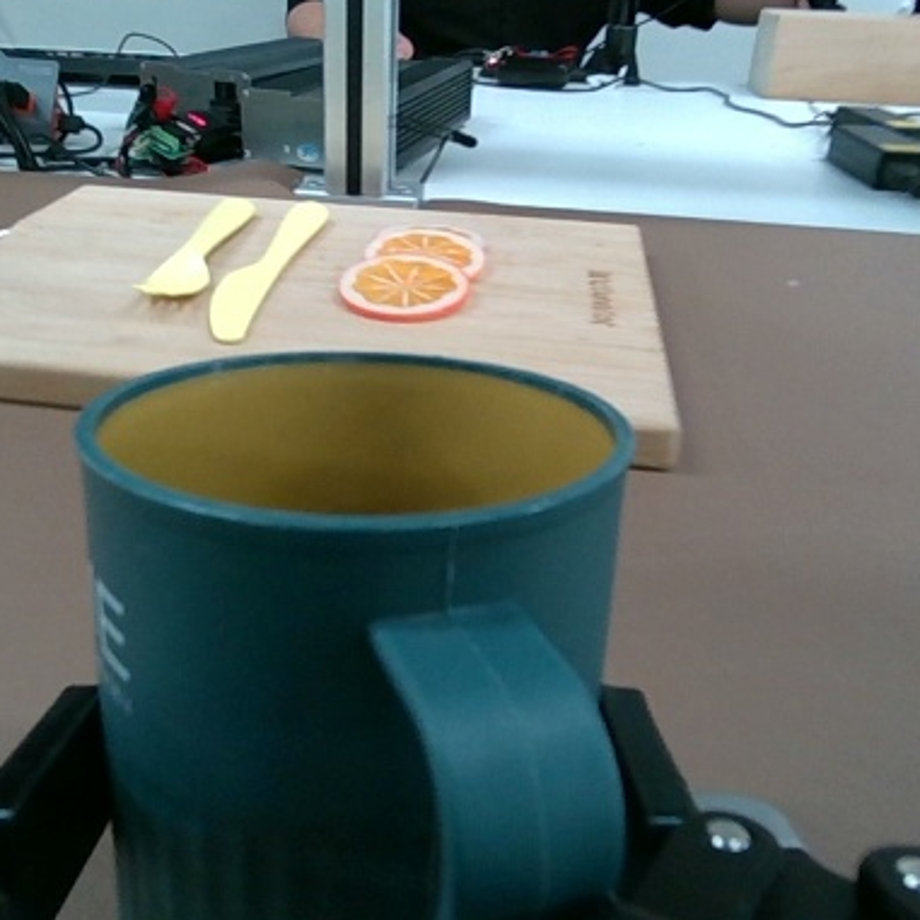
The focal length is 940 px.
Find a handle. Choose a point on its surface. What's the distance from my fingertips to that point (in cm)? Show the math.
Where the fingertips would meet: at (352, 755), depth ≈ 16.4 cm
Handle: at (513, 735), depth ≈ 9.4 cm
Forward = object depth - fingertip depth = 9.4 - 16.4 = -7.0 cm
Right of the fingertips ≈ 2.1 cm
Down from the fingertips ≈ -2.9 cm
Distance = √(forward² + right² + down²) = √((-7.0)² + 2.1² + (-2.9)²) = 7.9 cm
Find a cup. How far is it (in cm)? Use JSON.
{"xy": [351, 549], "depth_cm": 10.0}
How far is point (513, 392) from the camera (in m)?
0.152
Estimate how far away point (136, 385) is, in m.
0.139
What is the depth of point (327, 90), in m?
0.564
